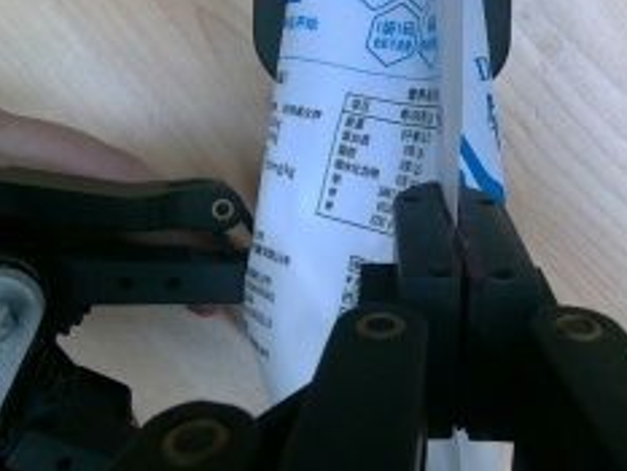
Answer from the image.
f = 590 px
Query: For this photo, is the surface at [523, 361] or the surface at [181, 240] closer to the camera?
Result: the surface at [523, 361]
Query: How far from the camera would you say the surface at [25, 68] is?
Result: 26.0 cm
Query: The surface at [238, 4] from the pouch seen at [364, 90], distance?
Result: 13.8 cm
